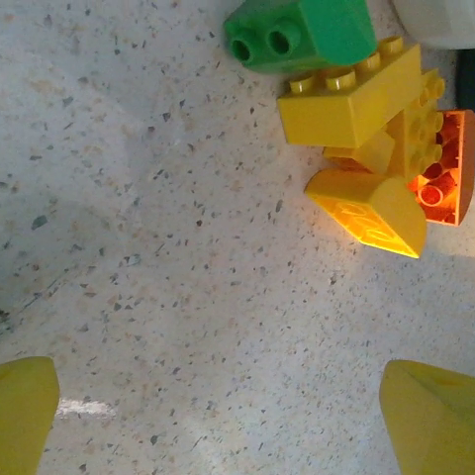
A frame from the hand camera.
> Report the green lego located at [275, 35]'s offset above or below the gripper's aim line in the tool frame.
7.5 centimetres up.
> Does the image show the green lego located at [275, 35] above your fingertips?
Yes.
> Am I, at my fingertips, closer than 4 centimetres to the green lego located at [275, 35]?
No.
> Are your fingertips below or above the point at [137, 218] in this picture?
Below.
